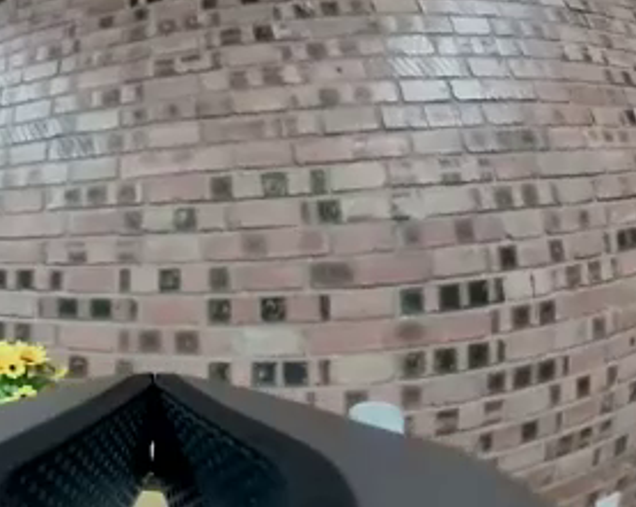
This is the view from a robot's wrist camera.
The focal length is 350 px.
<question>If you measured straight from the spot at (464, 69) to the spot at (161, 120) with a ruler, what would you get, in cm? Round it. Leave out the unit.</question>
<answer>67</answer>
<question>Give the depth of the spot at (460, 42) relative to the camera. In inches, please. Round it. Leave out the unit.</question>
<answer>30</answer>
